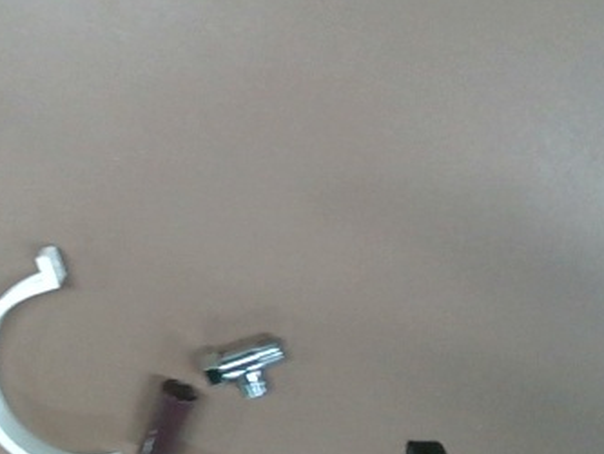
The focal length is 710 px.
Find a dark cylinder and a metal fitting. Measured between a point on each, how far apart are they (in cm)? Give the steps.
Dark cylinder: at (176, 396), depth ≈ 52.6 cm
Metal fitting: at (238, 362), depth ≈ 52.1 cm
Difference across the image ≈ 5.3 cm
Depth difference = 52.6 - 52.1 = 0.5 cm
Total distance = √(difference across the image² + depth difference²) = √(5.3² + 0.5²) = 5.3 cm
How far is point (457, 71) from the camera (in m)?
0.489
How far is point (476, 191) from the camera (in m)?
0.504
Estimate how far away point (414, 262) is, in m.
0.517
